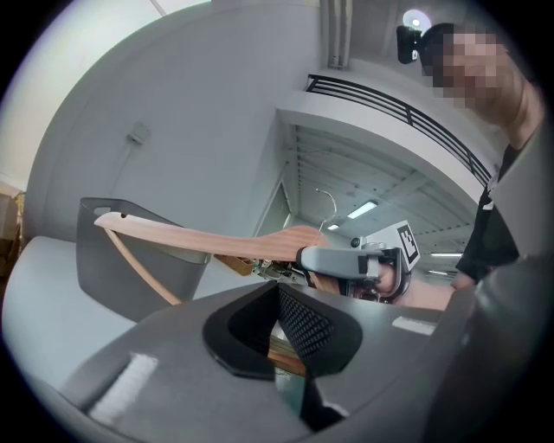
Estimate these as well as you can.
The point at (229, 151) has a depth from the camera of 3 feet.
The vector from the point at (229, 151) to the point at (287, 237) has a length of 3 feet.
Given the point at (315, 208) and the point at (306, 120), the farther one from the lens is the point at (315, 208).
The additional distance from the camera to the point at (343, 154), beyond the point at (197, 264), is 5 feet.
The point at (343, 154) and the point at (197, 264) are 8 feet apart.
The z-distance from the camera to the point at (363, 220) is 12 feet.
